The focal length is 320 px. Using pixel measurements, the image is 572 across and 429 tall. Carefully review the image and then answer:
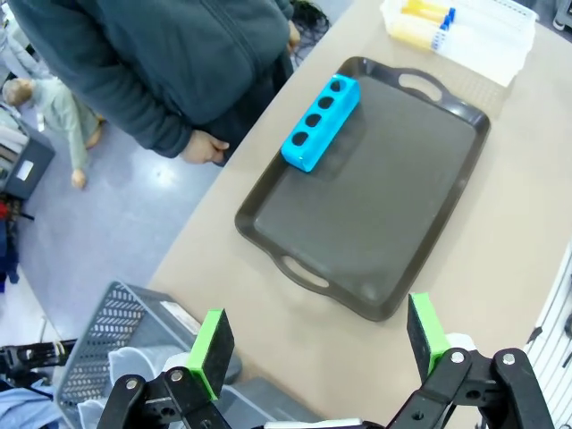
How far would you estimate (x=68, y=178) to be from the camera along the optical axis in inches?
78.67

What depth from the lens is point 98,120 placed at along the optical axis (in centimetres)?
200.8

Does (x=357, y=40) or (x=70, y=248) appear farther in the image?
(x=70, y=248)

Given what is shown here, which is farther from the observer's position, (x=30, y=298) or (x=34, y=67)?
(x=34, y=67)

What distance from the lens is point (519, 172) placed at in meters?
0.447

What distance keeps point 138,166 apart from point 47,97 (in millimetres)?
789

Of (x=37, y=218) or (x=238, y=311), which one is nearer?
(x=238, y=311)

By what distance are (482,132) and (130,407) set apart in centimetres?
57.0

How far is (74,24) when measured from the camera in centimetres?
35.4

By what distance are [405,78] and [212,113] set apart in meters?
0.380

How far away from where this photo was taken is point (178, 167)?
5.678 feet

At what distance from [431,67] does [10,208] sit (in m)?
2.913

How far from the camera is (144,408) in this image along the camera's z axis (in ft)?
0.280

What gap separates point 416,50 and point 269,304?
550 millimetres

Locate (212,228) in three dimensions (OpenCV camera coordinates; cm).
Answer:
(-13.2, 1.5, 55.5)

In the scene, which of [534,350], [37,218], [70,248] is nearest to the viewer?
[534,350]

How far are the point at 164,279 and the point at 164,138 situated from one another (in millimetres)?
279

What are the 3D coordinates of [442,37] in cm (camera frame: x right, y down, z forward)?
(28.4, -33.5, 48.4)

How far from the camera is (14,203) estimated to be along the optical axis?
6.614 feet

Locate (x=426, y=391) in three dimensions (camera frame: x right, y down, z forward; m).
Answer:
(0.038, 0.047, 0.074)

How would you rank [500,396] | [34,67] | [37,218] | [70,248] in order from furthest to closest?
[34,67], [37,218], [70,248], [500,396]

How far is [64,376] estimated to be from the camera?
0.415 meters

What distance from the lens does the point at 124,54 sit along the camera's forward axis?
455 mm
